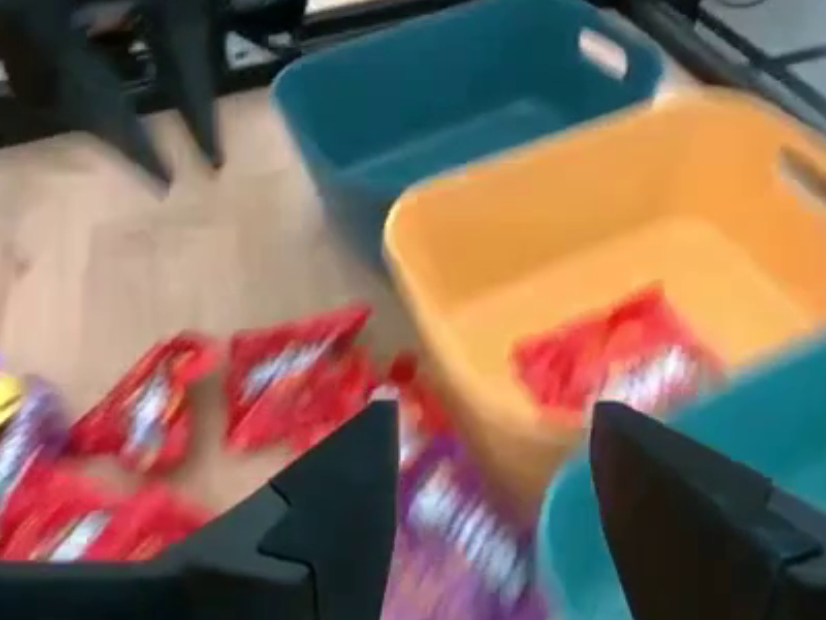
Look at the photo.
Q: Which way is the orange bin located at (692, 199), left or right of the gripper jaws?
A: The orange bin is positioned to the gripper's right.
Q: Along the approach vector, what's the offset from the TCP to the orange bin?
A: The axial distance from the jaws to the orange bin is 27.2 centimeters.
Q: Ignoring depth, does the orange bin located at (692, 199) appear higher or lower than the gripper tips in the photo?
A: The orange bin located at (692, 199) is higher in the photo.
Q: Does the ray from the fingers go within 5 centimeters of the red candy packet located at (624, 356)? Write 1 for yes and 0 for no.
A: 0
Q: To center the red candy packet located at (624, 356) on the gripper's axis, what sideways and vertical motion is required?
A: The sideways and vertical offset from the gripper's axis to the red candy packet located at (624, 356) is 7.6 centimeters to the right and 7.6 centimeters down.
